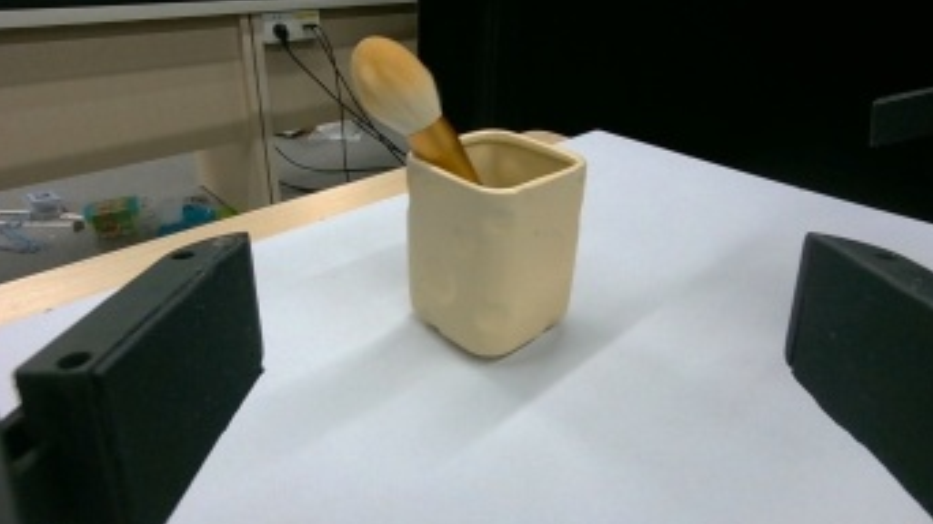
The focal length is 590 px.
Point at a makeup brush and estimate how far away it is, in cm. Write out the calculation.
Position in the image: (394, 85)
Opposite edges: (356, 47), (471, 163)
Apparent span = √((471 − 356)² + (163 − 47)²) = 163 px
Actual span ≈ 8.7 cm
Depth = focal length × actual span ÷ apparent span = 590 × 8.7 ÷ 163 = 31.5 cm
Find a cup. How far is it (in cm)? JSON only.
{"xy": [492, 236], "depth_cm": 29.9}
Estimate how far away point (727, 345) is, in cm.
36.3
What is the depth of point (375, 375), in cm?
32.4
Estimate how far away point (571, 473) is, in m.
0.269
